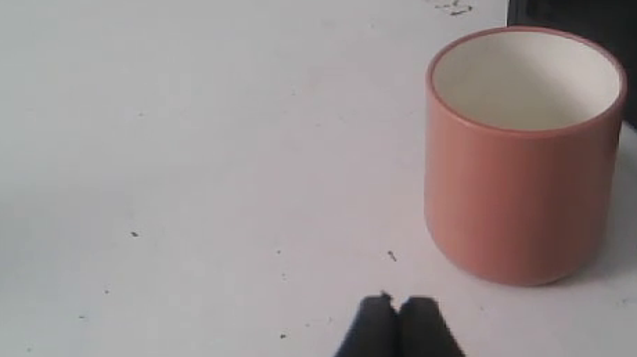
Operator: Camera-to-mug range? In inches, please. Answer in JSON.
Robot: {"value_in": 12.9}
Operator: The mug — real length? In inches, please. Answer in JSON.
Robot: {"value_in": 4.5}
Operator: How wide is the mug, so I know how far to open the claw? In inches, please. Answer in JSON.
Robot: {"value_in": 3.0}
